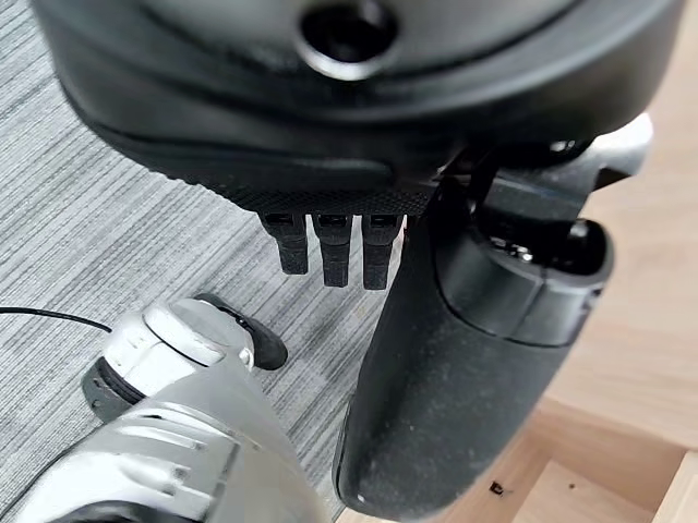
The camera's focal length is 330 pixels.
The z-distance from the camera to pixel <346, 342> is 63.1 centimeters.
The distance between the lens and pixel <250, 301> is 56.7 centimeters.
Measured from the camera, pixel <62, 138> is 47.7 centimeters away.
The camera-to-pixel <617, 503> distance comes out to 56.8 centimeters.
